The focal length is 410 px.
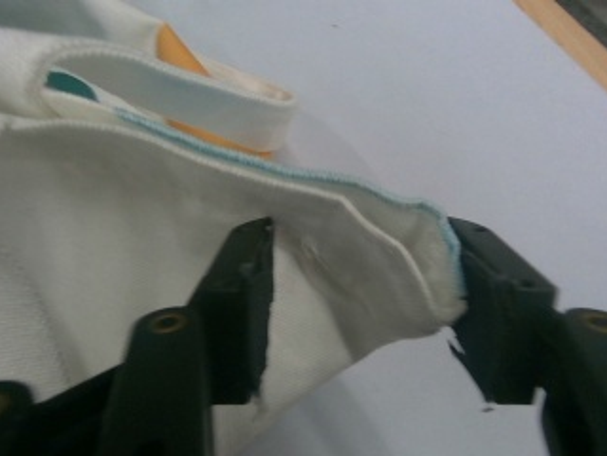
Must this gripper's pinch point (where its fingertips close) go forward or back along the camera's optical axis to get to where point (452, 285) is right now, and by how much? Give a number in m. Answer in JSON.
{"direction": "back", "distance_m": 0.027}

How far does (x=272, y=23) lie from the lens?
26.4 cm

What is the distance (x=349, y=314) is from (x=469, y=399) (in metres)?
0.117

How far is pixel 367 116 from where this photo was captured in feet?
0.792

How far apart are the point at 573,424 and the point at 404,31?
0.873 ft

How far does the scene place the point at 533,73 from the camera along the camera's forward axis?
0.264 m

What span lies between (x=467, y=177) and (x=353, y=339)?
0.159 m

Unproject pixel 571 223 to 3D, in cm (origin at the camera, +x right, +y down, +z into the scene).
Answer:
(15.0, -0.3, 22.3)

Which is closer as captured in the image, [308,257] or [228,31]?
[308,257]

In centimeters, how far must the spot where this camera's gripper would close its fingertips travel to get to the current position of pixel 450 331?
11.0

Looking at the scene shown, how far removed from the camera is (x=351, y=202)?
0.297ft

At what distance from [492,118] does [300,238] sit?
19.7cm

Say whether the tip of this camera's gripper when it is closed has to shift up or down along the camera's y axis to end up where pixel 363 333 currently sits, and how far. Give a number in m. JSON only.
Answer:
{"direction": "down", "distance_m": 0.020}

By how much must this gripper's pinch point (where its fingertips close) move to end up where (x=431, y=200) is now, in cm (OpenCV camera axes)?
(5.6, -2.1, 11.1)

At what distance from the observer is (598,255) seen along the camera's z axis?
216 millimetres

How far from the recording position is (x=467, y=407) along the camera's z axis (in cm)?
18.2

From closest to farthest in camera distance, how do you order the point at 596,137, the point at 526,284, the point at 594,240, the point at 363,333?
the point at 526,284
the point at 363,333
the point at 594,240
the point at 596,137

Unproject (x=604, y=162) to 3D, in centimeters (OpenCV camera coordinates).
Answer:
(18.2, -4.0, 24.0)

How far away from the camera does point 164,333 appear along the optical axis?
65 millimetres

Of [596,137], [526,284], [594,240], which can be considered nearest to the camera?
[526,284]

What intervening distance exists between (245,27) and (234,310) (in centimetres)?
23.7

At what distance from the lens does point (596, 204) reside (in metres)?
0.229

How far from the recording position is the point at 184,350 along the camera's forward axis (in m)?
0.061

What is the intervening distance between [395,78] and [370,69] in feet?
0.054

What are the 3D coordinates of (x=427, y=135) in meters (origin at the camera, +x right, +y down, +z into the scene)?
(0.073, -0.054, 0.239)

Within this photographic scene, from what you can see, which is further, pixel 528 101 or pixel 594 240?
pixel 528 101
